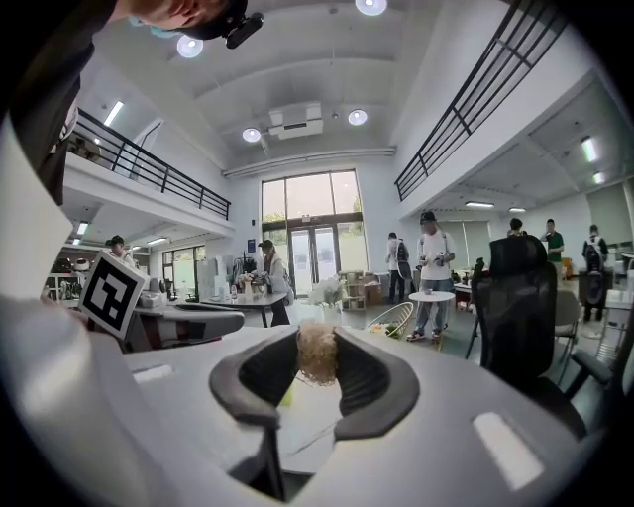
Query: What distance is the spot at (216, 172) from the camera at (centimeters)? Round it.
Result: 415 cm
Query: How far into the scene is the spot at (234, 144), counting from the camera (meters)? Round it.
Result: 4.19 m
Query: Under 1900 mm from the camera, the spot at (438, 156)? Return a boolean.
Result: False
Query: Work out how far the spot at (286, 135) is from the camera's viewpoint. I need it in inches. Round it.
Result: 153 in
